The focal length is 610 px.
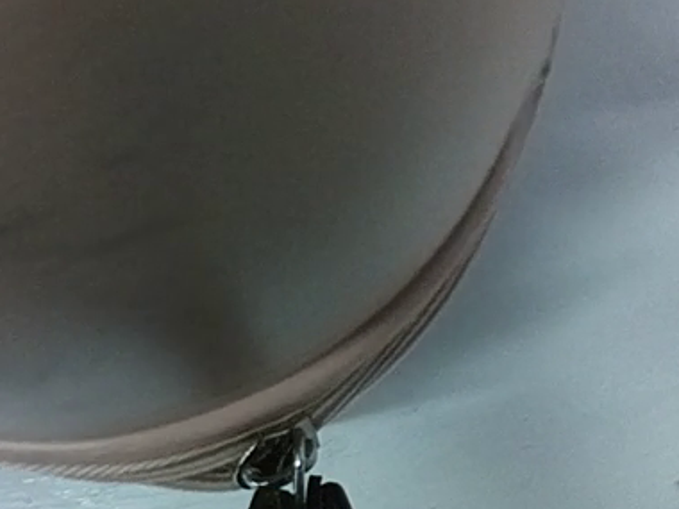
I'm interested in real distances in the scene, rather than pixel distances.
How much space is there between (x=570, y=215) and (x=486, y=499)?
0.114m

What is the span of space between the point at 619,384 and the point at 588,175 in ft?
0.284

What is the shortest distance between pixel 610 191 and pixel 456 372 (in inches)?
4.02

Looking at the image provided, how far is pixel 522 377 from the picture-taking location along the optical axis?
0.212m

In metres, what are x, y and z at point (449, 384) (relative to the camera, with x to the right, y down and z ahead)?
(0.039, 0.046, 0.211)

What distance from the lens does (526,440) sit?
20.5cm

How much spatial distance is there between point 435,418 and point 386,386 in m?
0.020

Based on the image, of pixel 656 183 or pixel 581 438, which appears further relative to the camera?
pixel 656 183

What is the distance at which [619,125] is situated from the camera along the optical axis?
252 mm

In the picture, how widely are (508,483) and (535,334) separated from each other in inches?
2.15

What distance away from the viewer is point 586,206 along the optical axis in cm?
23.7

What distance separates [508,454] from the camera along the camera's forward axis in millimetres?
203

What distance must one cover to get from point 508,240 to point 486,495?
9.5 centimetres

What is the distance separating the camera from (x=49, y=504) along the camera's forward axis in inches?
7.38

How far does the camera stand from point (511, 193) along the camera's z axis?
238 millimetres

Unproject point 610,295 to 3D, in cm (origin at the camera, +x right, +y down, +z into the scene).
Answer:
(10.6, 1.7, 22.5)

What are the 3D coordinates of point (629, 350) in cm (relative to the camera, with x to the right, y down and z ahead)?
(11.1, 3.8, 21.7)

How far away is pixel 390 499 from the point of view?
0.196 metres

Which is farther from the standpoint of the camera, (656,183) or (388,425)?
(656,183)

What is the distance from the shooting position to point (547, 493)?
198 millimetres
